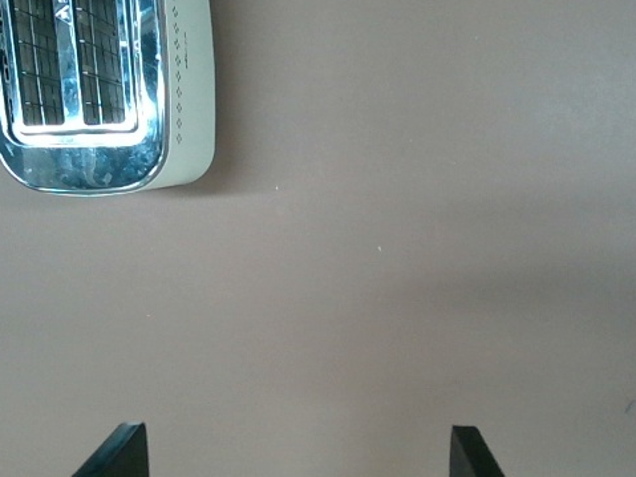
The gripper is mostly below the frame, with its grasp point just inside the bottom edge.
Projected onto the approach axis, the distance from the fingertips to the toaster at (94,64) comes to 29.4 centimeters.
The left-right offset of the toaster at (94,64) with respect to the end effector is 19.3 centimeters left.
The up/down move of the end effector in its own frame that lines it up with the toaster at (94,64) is 20.7 centimeters up.
